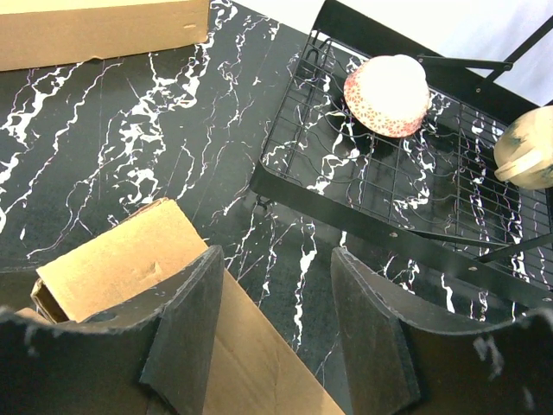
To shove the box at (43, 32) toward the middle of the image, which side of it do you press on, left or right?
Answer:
left
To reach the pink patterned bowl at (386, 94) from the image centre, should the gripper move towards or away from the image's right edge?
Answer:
towards
